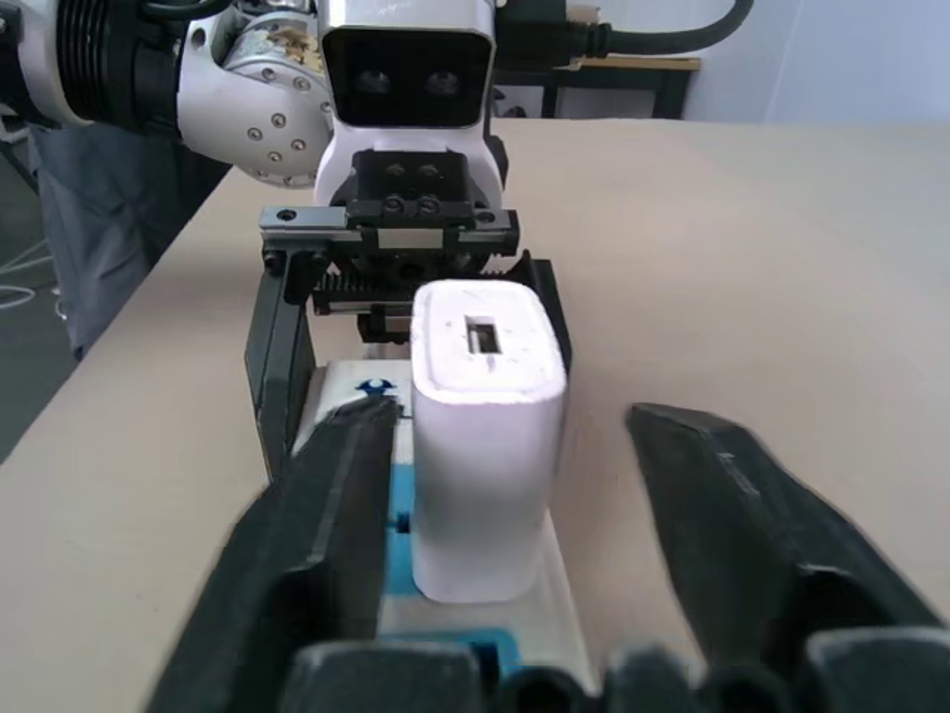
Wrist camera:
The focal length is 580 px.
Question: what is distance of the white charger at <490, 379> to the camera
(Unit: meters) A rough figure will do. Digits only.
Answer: 0.09

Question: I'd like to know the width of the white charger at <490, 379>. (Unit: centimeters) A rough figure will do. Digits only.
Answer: 2

